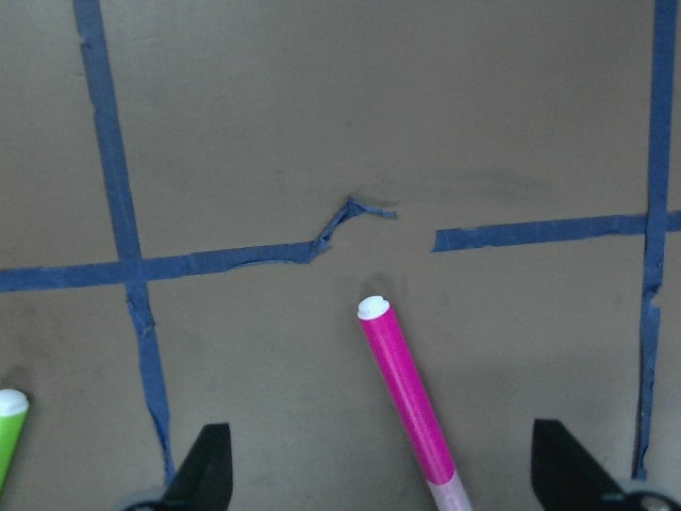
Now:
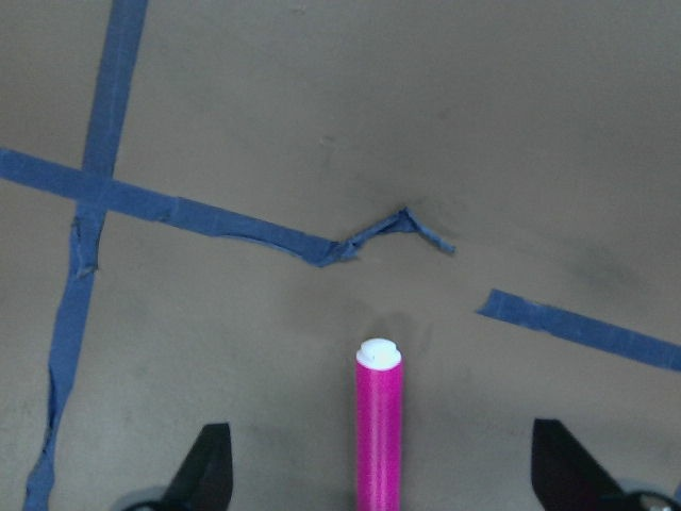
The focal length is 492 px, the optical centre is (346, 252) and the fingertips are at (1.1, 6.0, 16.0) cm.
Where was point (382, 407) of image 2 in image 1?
[389, 343]
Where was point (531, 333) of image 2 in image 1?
[478, 251]
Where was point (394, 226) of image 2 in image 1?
[347, 214]
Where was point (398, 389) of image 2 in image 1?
[396, 326]
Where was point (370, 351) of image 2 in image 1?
[365, 308]
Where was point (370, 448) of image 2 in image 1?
[394, 377]
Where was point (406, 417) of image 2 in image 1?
[413, 346]
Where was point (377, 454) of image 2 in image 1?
[399, 378]
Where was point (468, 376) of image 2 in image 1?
[446, 299]
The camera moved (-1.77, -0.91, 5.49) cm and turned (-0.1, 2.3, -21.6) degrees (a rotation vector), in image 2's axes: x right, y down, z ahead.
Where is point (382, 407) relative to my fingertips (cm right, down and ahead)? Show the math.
Match in image 1: (389, 343)
Lens distortion: small
Corrected for the turn = (389, 343) rotated by (0.1, -2.3, 21.6) degrees = (333, 348)
Parallax in y = 348 - 407 = -59 px
Pixels from centre = 348 - 252 = 96 px
Depth = (focal length * move down - pixels from centre * move ahead) / parallax = (492 * (-0.91) - 96 * 5.49) / (-59) = (-447.72 - 527.04) / (-59) = -974.76 / (-59) = 16.5 cm
Right of the camera = (x - centre x) * depth / focal length = (382 - 346) * 16.5 / 492 = 1.2 cm
Down from the camera = (y - centre y) * depth / focal length = (407 - 252) * 16.5 / 492 = 5.2 cm
Offset = (right, down, depth) - fingertips = (1.2, 5.2, 16.5) - (1.1, 6.0, 16.0) = (0.1, -0.8, 0.5) cm
Would the fingertips close on that exact spot? maybe
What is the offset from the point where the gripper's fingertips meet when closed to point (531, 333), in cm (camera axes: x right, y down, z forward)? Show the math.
Match in image 1: (478, 251)
Lens distortion: small
Corrected for the turn = (478, 251) rotated by (0.1, -2.3, 21.6) degrees = (449, 295)
Parallax in x = 449 - 531 = -82 px
Pixels from centre = 449 - 346 = 103 px
Depth = (focal length * move right - pixels from centre * move ahead) / parallax = (492 * (-1.77) - 103 * 5.49) / (-82) = (-870.84 - 565.47) / (-82) = -1436.31 / (-82) = 17.5 cm
Right of the camera = (x - centre x) * depth / focal length = (531 - 346) * 17.5 / 492 = 6.6 cm
Down from the camera = (y - centre y) * depth / focal length = (333 - 252) * 17.5 / 492 = 2.9 cm
Offset = (right, down, depth) - fingertips = (6.6, 2.9, 17.5) - (1.1, 6.0, 16.0) = (5.5, -3.1, 1.5) cm
Would the fingertips close on that exact spot? no
